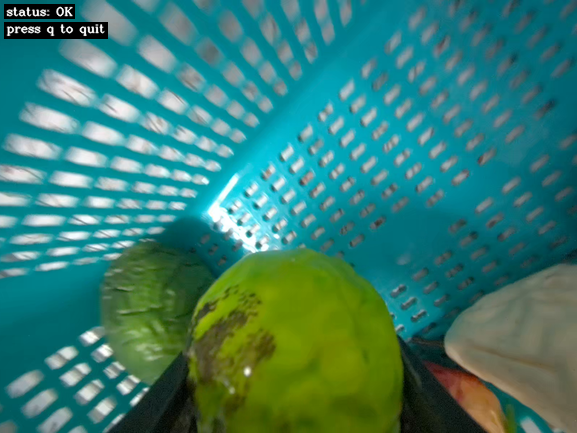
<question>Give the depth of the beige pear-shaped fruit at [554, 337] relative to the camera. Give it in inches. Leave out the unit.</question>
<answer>3.5</answer>
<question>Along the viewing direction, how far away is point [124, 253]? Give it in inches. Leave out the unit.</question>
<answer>5.4</answer>
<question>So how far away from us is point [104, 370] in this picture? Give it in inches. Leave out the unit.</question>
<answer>5.5</answer>
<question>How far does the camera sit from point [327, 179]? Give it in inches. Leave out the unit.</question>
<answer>5.5</answer>
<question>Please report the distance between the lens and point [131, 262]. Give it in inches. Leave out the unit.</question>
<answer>5.2</answer>
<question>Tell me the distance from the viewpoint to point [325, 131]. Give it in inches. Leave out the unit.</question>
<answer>5.3</answer>
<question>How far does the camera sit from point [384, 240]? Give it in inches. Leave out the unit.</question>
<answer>5.4</answer>
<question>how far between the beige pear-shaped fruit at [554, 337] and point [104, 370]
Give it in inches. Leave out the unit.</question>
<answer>8.2</answer>
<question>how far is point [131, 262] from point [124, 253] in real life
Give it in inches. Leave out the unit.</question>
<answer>0.4</answer>
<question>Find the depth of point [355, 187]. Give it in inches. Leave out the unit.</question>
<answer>5.4</answer>
